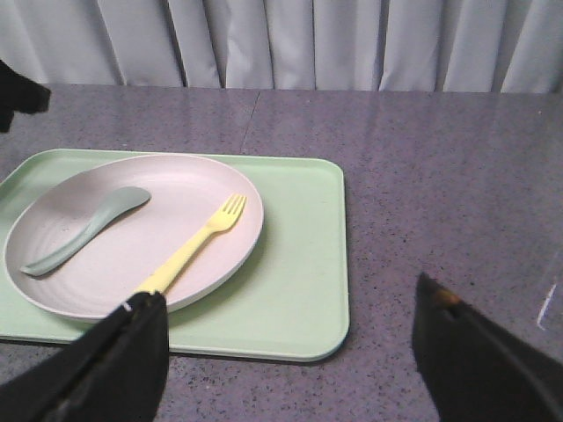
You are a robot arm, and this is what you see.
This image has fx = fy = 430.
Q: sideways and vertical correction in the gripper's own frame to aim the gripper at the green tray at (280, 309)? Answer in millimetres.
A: The alignment correction needed for the green tray at (280, 309) in the gripper frame is 3 mm to the left and 131 mm down.
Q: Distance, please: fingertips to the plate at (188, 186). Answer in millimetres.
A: Measured from the fingertips, the plate at (188, 186) is 370 mm away.
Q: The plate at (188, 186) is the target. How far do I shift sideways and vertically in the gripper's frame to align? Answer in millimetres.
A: The in-plane displacement from the gripper axis to the plate at (188, 186) amounts to 103 mm to the left and 80 mm down.
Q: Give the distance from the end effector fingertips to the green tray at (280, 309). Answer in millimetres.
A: The separation between the fingertips and the green tray at (280, 309) measures 235 mm.
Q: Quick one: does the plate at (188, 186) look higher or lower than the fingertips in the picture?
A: In the picture, the plate at (188, 186) appears higher than the fingertips.
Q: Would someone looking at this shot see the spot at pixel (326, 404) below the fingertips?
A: Yes.
